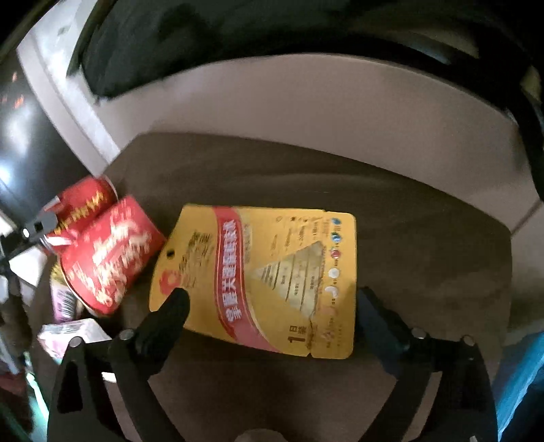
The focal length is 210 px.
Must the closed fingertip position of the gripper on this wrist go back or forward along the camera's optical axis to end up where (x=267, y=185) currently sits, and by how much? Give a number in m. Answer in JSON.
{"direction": "forward", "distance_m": 0.046}

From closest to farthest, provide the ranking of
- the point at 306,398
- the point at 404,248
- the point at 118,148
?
the point at 306,398, the point at 404,248, the point at 118,148

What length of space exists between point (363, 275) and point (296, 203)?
0.07 meters

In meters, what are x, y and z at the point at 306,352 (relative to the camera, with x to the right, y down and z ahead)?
(0.021, 0.070, 0.104)

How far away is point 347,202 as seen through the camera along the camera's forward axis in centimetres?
15.0

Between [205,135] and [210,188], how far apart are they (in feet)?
0.35

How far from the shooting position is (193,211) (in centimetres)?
17.7

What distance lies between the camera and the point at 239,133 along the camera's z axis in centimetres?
22.5

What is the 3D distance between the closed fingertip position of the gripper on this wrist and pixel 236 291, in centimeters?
2.4

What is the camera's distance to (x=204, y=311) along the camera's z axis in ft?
0.42

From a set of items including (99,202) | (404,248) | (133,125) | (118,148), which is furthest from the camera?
(118,148)

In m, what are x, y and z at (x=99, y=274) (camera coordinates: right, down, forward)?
(-0.129, 0.033, 0.116)

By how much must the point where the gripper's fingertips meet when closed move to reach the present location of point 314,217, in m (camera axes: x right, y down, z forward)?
(0.030, -0.046, 0.020)

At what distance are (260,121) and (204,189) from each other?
0.09m

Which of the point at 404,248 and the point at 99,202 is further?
the point at 99,202

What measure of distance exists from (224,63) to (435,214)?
0.749 ft

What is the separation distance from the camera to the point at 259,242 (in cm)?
14.7

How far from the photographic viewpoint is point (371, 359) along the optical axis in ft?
0.31

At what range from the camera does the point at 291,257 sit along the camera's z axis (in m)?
0.14

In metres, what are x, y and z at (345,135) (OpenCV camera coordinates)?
(0.064, -0.081, 0.158)

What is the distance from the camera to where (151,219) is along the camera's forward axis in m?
0.19

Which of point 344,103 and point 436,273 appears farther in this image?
point 344,103

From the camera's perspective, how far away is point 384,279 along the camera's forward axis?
116 millimetres

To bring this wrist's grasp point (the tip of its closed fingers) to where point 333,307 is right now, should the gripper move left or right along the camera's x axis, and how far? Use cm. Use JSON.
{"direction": "right", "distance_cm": 3.6}

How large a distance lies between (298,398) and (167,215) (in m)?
0.18

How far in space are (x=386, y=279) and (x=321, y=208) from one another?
0.07m

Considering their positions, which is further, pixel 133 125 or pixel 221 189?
pixel 133 125
